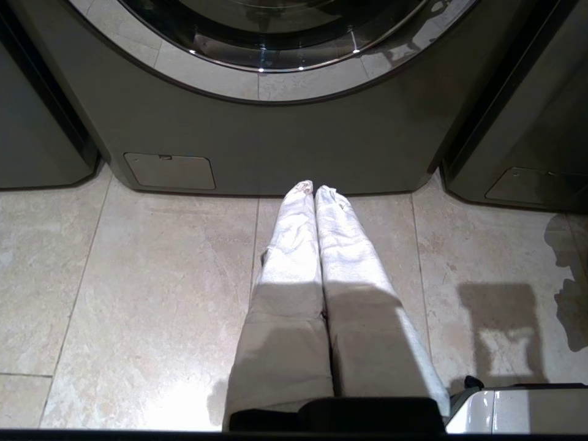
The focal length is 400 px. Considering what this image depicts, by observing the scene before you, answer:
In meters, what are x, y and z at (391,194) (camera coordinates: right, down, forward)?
(0.212, -0.057, 0.887)

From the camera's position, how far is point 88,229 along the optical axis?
0.818 m

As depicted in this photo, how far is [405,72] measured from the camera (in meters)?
0.576

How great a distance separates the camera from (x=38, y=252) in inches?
31.12

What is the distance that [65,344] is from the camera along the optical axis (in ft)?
2.342

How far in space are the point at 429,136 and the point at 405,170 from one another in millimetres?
102

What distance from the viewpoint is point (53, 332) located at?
72.3cm

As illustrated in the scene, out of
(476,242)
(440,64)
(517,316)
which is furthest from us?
(476,242)

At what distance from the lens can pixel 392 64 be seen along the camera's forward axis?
21.76 inches

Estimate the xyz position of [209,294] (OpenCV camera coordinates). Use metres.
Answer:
(-0.163, 0.143, 0.767)

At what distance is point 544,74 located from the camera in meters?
0.585

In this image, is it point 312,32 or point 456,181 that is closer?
point 312,32

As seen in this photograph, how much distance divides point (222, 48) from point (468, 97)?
387mm

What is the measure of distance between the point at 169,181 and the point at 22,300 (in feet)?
1.191

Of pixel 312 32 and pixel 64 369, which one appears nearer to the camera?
pixel 312 32

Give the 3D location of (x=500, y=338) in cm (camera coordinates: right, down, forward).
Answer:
(38.0, 21.8, 74.7)

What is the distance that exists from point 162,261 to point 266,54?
459mm

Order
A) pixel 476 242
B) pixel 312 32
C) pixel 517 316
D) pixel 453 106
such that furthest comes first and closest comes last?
pixel 476 242
pixel 517 316
pixel 453 106
pixel 312 32

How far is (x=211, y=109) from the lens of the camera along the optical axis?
623 mm

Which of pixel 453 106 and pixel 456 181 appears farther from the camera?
pixel 456 181

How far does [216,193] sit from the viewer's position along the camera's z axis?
842mm

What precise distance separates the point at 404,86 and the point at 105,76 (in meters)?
0.437

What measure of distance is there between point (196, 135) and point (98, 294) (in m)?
0.367
